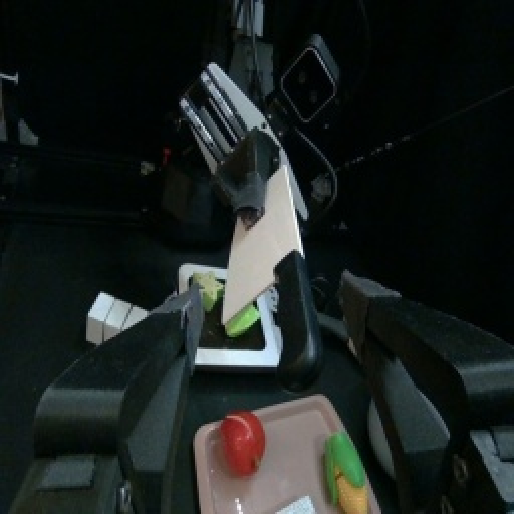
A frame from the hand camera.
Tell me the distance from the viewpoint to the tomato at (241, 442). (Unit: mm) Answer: The camera is 337 mm from the tomato at (241, 442).
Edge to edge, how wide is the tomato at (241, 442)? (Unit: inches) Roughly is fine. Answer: roughly 2 in
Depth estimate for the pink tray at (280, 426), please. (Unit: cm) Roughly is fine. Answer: 41 cm, roughly.
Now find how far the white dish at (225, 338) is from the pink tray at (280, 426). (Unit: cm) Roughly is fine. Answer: About 11 cm, straight-line.
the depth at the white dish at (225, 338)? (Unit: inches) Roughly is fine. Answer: About 17 in.
